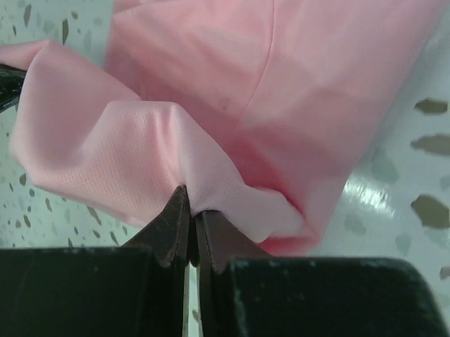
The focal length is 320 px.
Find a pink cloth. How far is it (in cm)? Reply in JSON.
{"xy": [268, 63], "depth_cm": 20.3}
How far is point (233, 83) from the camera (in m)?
0.220
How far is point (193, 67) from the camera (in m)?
0.235
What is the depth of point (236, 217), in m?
0.127
